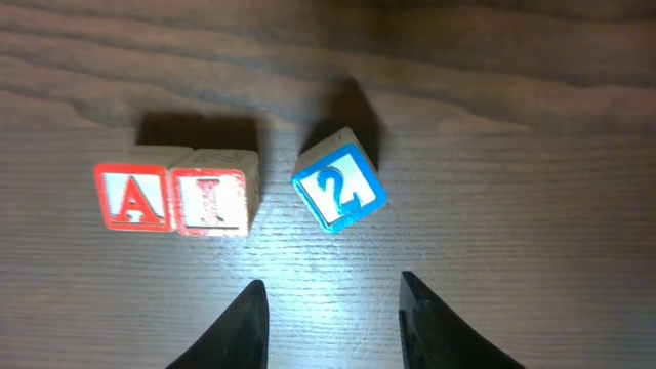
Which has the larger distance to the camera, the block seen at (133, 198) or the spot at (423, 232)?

the spot at (423, 232)

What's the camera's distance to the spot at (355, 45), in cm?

14.2 centimeters

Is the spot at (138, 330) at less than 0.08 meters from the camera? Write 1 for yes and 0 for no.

0

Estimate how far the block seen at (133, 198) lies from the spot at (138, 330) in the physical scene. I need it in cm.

10.6 centimeters

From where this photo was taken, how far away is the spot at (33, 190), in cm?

16.5 centimeters

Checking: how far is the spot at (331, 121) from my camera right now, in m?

0.153 meters

